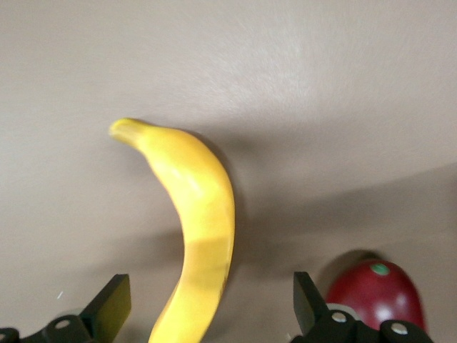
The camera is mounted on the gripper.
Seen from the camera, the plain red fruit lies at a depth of 7 inches.
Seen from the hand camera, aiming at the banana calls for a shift up.
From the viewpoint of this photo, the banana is 6 inches away.
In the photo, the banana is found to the left of the gripper.
